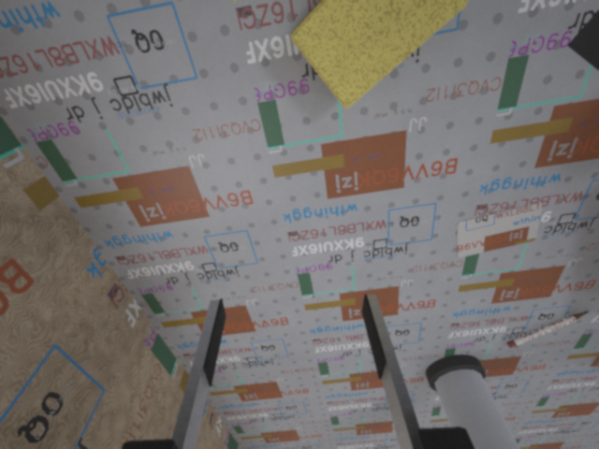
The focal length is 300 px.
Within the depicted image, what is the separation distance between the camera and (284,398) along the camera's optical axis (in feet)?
1.787

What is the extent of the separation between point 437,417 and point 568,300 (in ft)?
1.197

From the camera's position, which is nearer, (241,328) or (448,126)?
(448,126)

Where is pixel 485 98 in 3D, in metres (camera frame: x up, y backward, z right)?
(0.106, -0.250, 0.157)

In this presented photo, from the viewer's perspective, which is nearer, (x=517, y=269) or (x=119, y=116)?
(x=119, y=116)

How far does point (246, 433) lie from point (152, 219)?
0.554 meters

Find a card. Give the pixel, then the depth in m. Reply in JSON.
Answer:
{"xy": [498, 230], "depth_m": 0.330}

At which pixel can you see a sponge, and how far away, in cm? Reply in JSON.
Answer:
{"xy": [366, 39], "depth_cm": 19.4}

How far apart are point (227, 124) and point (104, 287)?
23.7 centimetres

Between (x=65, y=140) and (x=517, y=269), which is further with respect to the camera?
(x=517, y=269)

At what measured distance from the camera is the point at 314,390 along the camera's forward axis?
1.741 ft

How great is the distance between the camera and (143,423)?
0.368 metres

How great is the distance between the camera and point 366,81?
20.9 cm

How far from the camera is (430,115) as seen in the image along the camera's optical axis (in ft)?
0.844

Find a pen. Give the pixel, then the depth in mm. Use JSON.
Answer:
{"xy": [545, 329], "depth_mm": 429}

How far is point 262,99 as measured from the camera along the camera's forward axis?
247 millimetres

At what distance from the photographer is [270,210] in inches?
12.18

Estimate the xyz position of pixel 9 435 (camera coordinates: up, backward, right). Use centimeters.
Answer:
(-15.8, -22.2, -21.7)

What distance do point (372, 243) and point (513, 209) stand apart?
0.495ft

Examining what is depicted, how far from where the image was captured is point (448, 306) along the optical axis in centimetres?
40.5
